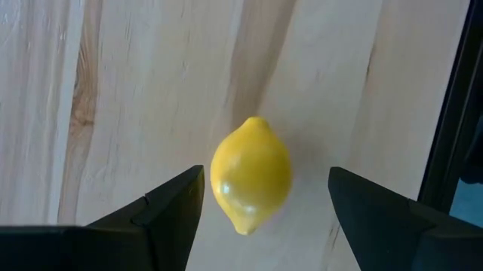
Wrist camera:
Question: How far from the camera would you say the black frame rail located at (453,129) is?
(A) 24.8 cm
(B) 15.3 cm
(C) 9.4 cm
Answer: (B)

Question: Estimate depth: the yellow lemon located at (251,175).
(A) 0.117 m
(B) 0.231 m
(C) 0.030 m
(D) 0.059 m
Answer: (A)

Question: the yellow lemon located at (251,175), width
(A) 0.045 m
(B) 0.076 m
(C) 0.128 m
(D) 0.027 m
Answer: (A)

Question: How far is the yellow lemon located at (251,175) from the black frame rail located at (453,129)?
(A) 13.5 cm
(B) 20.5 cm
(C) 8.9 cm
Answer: (A)

